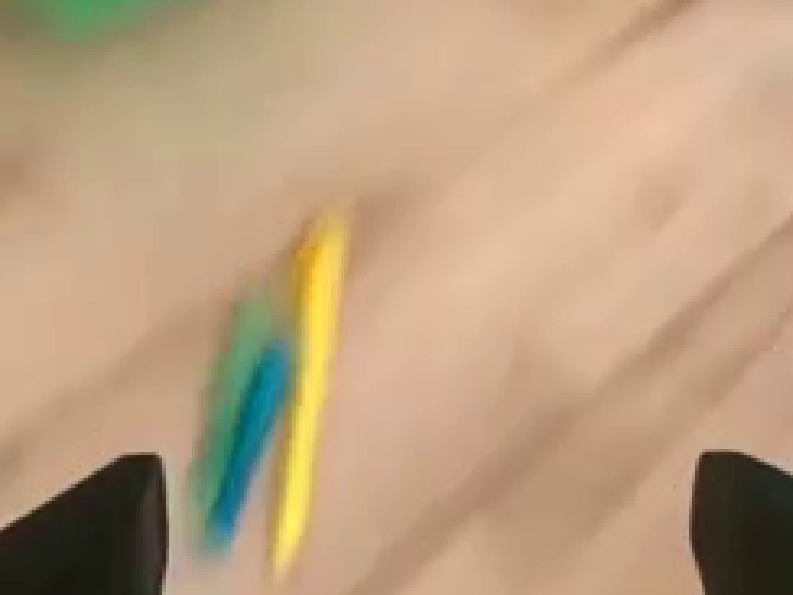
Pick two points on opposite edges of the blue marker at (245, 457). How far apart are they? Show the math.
Real size ~ 8.5 cm
Opposite edges: (215, 550), (285, 340)
Apparent size = sqrt((285 - 215)**2 + (550 - 340)**2) = 221 px
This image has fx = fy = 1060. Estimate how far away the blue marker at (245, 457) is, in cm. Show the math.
Distance = focal length * real size / apparent size = 1060 * 8.5 / 221 = 40.8 cm
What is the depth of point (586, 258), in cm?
51.1
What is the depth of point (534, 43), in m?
0.513
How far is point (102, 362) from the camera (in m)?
0.381
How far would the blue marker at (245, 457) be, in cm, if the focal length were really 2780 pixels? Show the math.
Distance = focal length * real size / apparent size = 2780 * 8.5 / 221 = 106.9 cm
